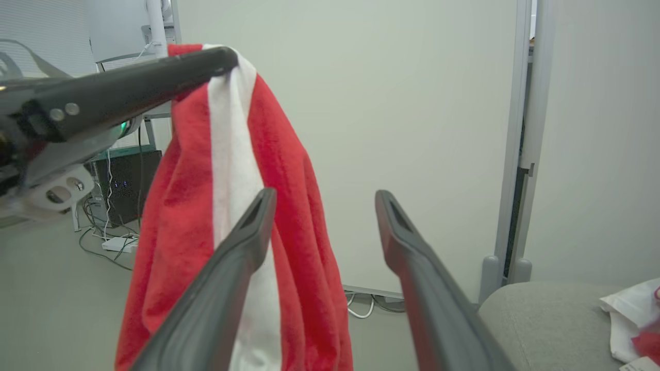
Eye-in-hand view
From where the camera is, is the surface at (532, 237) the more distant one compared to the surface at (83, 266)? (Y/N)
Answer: N
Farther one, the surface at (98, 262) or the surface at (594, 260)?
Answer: surface at (98, 262)
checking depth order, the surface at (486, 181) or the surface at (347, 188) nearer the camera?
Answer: surface at (486, 181)
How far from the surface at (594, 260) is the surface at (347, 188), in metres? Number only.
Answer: 0.670
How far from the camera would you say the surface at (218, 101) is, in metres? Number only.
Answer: 0.115
